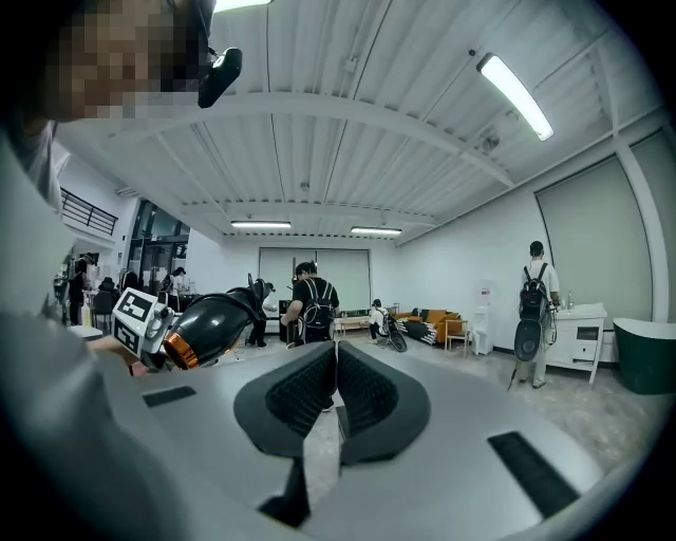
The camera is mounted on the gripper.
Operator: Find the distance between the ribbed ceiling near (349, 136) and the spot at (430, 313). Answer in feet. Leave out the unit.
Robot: 13.2
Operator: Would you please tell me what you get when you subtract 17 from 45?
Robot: Subtracting 17 from 45 gives 28.
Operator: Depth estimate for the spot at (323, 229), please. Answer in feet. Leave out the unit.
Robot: 14.2
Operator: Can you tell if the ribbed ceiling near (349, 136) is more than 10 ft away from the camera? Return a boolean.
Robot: false
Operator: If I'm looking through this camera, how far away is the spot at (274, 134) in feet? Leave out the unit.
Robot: 4.4
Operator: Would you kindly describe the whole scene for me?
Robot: This is a wide fisheye view of a bright indoor room with white walls, seen from just behind a pair of dark gripper jaws. Several people are standing or crouching around the room, some of them wearing backpack-like gear. There is furniture along the walls, and a person with a pixelated face is close to the camera at the upper left.
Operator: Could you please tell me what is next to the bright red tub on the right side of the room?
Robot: The tub is actually dark green rather than red, and a white cabinet or table stands next to it.
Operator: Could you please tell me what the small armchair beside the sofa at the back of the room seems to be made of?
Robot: Its frame seems to be made of light-coloured wood.
